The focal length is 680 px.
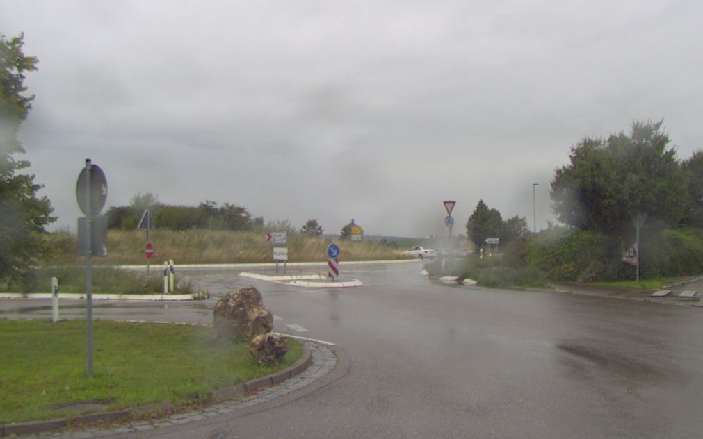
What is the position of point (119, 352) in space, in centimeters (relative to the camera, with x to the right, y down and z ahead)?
(-333, 185, 975)

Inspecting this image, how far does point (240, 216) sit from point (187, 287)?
3982 cm

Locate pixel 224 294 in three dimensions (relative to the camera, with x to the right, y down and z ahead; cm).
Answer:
(-215, 121, 1149)

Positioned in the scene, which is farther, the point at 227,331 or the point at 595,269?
the point at 595,269

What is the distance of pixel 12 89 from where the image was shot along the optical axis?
12.1 m

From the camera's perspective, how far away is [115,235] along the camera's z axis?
47.2 m

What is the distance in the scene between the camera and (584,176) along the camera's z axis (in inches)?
1108

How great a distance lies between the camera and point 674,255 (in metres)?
31.3

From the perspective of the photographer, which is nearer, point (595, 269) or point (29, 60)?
point (29, 60)

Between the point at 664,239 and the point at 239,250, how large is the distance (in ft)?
84.3

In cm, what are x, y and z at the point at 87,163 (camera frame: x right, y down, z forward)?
(-310, -62, 798)

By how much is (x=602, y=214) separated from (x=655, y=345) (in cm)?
1963

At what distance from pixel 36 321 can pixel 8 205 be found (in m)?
5.00

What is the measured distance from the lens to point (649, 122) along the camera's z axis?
29131mm

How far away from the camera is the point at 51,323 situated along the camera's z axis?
608 inches

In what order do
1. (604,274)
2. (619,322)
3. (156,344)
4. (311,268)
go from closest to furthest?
(156,344) < (619,322) < (604,274) < (311,268)

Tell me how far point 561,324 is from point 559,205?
23119 millimetres

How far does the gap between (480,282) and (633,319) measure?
16177mm

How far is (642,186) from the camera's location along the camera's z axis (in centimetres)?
2714

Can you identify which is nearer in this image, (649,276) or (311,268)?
(649,276)

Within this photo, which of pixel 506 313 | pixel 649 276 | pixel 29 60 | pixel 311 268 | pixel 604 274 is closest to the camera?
pixel 29 60

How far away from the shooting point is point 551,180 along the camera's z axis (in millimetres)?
35579

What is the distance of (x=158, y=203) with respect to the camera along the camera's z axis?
60.9 metres
